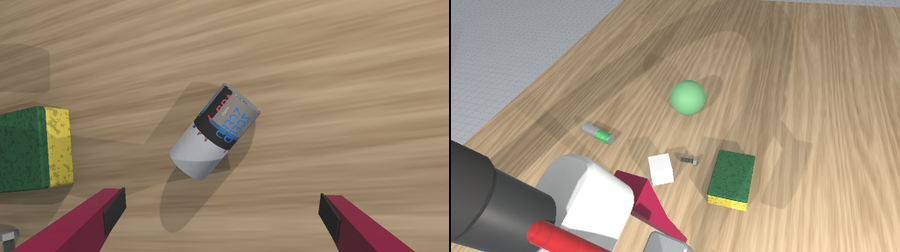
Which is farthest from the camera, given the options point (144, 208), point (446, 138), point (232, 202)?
point (144, 208)

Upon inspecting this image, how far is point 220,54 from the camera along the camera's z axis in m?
0.17

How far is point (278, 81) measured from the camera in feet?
0.52

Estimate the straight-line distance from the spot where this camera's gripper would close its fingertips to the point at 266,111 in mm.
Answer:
69

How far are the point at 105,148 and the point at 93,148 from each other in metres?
0.01

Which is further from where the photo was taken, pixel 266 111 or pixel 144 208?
pixel 144 208

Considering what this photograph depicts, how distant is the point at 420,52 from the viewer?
13.5 centimetres

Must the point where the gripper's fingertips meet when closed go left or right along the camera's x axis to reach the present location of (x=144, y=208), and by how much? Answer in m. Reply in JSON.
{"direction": "left", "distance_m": 0.052}

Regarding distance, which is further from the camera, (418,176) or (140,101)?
(140,101)

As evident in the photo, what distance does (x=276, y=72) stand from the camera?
15.9cm

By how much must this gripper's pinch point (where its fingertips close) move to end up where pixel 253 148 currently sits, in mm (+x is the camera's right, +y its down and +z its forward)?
(17, -15, 55)

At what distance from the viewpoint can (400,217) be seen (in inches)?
5.32

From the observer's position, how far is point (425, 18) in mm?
135

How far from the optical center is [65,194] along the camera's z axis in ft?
0.69

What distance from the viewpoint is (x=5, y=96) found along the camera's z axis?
0.786 feet

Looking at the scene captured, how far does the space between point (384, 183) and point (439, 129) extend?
0.115 feet

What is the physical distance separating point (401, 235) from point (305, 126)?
0.227 feet

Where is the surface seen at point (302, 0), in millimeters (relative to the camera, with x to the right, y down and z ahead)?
(43, -70, 156)

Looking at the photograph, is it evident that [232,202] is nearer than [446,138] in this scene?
No

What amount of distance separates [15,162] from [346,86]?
22.0 centimetres

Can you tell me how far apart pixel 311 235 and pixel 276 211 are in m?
0.02

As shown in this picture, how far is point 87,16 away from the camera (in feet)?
0.69

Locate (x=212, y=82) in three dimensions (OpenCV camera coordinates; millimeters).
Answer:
(-8, -27, 173)

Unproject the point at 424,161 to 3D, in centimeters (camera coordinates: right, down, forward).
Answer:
(9.5, 1.7, 13.3)

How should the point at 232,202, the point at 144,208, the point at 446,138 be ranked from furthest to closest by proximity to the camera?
1. the point at 144,208
2. the point at 232,202
3. the point at 446,138

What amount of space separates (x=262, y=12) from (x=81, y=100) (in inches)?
5.72
